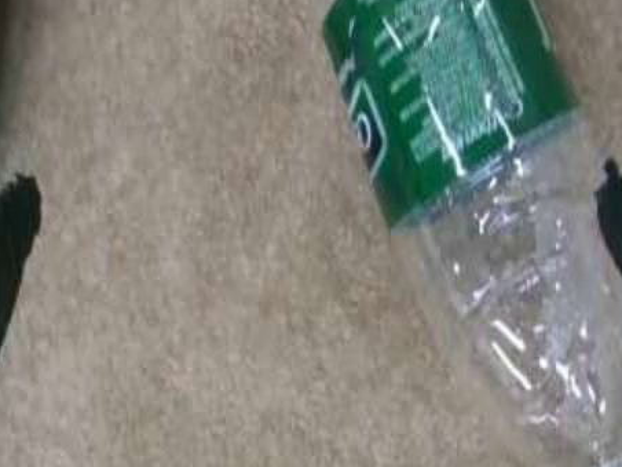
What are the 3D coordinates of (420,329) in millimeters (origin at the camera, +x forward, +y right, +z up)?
(251, 39, -26)

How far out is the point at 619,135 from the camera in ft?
0.735

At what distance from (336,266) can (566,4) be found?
0.107m

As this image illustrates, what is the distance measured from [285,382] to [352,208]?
0.059 metres

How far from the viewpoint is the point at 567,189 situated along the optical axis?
0.190m

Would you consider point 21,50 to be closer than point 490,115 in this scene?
No

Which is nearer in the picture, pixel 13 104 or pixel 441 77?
pixel 441 77

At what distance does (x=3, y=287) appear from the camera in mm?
108

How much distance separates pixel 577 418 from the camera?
190 mm

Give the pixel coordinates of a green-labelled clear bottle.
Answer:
(452, 120)

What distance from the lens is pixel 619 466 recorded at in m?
0.190

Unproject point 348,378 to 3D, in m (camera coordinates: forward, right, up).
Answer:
(0.262, 0.014, -0.042)

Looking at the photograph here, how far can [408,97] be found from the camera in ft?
0.635

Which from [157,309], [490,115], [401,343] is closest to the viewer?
[490,115]

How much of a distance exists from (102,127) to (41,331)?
8.3 cm

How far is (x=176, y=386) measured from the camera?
294 mm

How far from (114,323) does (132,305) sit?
0.012 m

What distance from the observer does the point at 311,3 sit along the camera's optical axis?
0.883 feet
